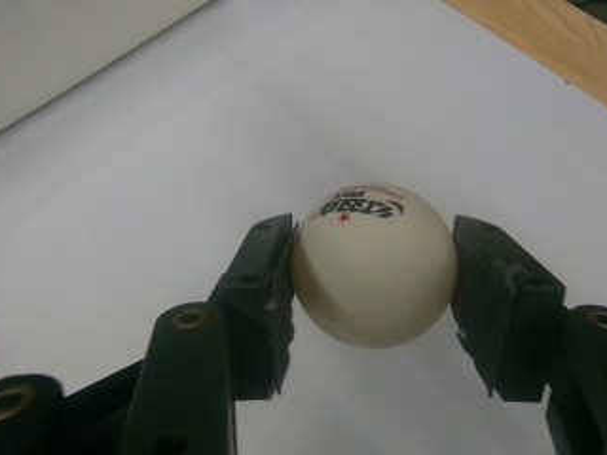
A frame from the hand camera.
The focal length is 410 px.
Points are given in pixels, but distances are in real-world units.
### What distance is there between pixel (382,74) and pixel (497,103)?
3.1 in

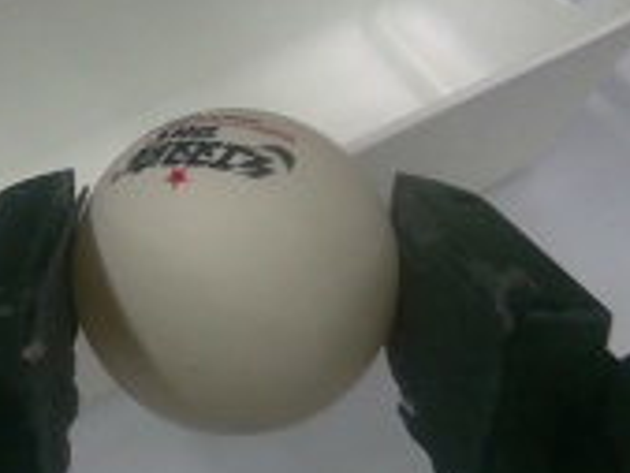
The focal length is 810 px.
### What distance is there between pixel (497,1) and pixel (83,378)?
7.7 in

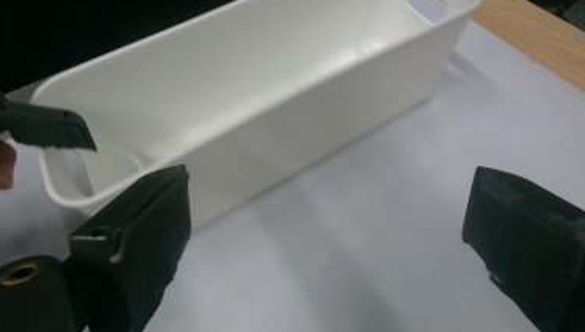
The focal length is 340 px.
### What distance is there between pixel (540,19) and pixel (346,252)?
13.5 in

